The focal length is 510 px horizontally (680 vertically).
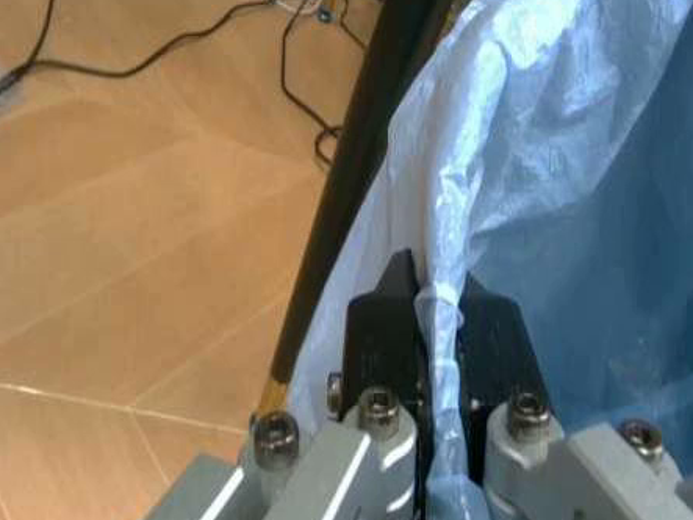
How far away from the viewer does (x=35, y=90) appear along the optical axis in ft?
2.718

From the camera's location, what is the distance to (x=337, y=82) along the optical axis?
1.047 meters

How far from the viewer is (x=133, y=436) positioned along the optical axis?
0.611 metres

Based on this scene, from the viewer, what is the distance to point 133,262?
725mm

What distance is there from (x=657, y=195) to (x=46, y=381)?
25.89 inches

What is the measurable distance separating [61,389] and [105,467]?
93 mm

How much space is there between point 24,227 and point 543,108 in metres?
0.750

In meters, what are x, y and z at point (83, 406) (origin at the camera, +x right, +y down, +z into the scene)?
(-0.309, 0.130, 0.613)

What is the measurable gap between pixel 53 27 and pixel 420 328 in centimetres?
100.0

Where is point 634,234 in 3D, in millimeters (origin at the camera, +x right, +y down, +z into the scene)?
(100, -7, 168)

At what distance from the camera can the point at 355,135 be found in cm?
41.5

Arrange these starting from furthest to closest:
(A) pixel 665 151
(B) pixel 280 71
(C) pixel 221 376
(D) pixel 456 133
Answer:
(B) pixel 280 71 > (C) pixel 221 376 > (A) pixel 665 151 > (D) pixel 456 133

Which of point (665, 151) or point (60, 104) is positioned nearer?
point (665, 151)

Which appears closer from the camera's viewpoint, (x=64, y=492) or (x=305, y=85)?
(x=64, y=492)

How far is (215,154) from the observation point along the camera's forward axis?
86.3 cm

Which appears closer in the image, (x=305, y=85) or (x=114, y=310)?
(x=114, y=310)

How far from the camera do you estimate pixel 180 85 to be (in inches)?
36.17

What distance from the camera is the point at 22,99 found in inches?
31.99

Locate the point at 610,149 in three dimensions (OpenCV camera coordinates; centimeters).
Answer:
(8.0, -2.5, 14.7)

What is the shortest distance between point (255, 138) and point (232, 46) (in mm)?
197

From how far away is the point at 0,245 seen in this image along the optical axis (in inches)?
27.01

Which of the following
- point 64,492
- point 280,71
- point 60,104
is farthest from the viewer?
point 280,71

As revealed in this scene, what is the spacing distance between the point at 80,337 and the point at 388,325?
2.126 feet
